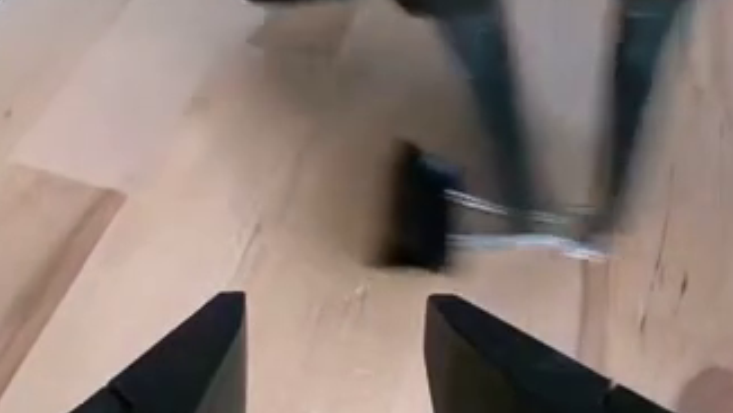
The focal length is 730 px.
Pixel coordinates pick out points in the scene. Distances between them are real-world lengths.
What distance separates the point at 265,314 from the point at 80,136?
0.09m

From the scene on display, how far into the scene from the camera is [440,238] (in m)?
0.20

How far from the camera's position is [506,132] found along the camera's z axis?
19.0cm

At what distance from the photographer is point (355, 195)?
0.675 feet

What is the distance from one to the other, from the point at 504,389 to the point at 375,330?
10.1 cm

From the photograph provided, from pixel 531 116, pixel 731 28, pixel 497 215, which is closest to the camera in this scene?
pixel 497 215

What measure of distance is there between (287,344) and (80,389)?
50mm

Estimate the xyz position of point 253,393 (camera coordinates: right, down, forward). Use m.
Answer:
(-0.026, 0.043, 0.168)

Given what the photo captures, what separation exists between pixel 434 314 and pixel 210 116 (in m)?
0.14

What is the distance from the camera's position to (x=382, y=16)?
255 millimetres

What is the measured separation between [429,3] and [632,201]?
0.08 meters

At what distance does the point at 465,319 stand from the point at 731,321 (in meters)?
0.11

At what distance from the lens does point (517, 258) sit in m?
0.19

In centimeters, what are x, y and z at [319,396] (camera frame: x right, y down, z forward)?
(-1.1, 4.3, 16.8)

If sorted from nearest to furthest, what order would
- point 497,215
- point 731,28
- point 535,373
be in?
point 535,373 → point 497,215 → point 731,28

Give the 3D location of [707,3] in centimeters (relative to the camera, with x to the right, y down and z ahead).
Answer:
(11.2, -6.8, 25.9)

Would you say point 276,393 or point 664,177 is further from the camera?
point 664,177

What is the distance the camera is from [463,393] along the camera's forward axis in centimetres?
9.1

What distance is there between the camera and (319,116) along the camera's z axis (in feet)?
0.74

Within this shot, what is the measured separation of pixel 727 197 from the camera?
0.678 feet

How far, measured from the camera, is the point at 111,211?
7.91 inches

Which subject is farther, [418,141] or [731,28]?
[731,28]

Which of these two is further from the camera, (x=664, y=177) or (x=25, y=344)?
(x=664, y=177)
